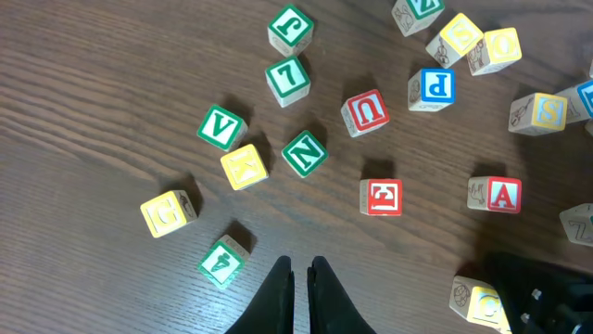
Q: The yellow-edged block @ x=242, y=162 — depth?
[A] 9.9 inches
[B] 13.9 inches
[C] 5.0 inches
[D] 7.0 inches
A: [A] 9.9 inches
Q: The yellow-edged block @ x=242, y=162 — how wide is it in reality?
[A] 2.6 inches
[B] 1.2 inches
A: [B] 1.2 inches
